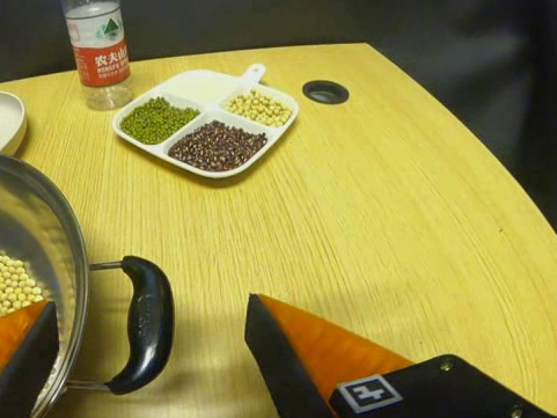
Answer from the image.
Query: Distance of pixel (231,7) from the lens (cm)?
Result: 44.3 cm.
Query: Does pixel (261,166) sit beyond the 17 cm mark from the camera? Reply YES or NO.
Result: YES.
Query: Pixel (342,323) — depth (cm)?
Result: 22.9 cm.
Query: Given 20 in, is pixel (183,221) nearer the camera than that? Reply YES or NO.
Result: YES.
